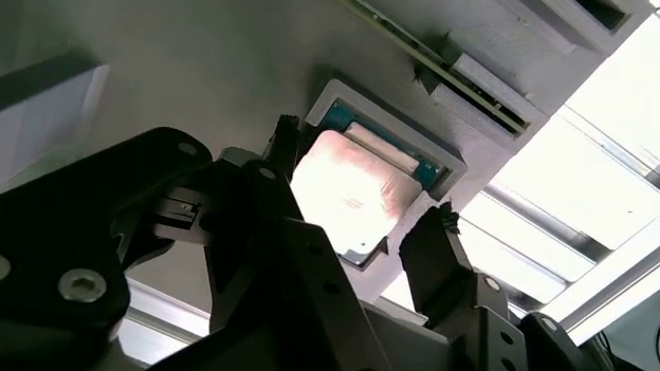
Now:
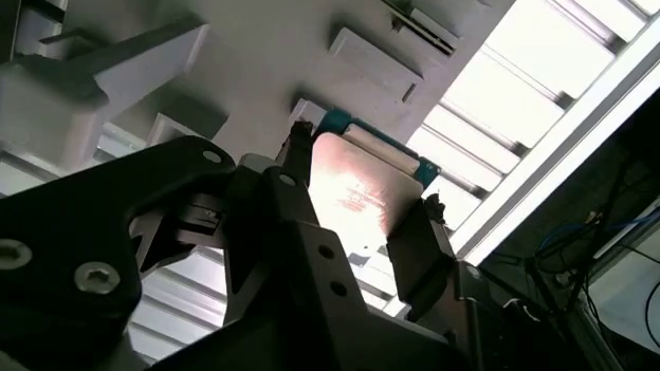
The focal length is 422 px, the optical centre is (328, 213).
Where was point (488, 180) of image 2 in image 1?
[543, 288]
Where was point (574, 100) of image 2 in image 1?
out of view
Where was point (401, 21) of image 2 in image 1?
[435, 75]
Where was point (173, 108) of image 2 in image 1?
hidden
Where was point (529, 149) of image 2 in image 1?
[608, 250]
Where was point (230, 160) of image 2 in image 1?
on the gripper
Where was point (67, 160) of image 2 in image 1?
out of view
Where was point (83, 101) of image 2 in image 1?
out of view
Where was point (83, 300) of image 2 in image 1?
on the gripper
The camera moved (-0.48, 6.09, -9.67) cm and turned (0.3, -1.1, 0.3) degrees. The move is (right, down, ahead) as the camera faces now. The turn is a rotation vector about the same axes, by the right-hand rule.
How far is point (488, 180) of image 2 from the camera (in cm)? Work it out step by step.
In image 1: (543, 288)
Lens distortion: small
Without the rotation = (543, 288) rotated by (-0.3, 1.1, -0.3) degrees = (554, 290)
Parallax in y = 290 - 180 = 110 px
Pixels from centre = 290 - 213 = 77 px
Depth = (focal length * move down - pixels from centre * move ahead) / parallax = (422 * 6.09 - 77 * (-9.67)) / 110 = (2569.98 - (-744.59)) / 110 = 3314.57 / 110 = 30.1 cm
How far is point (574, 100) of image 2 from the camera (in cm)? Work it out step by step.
In image 1: out of view, so can't triangulate
Depth by eye ~ 26.5 cm
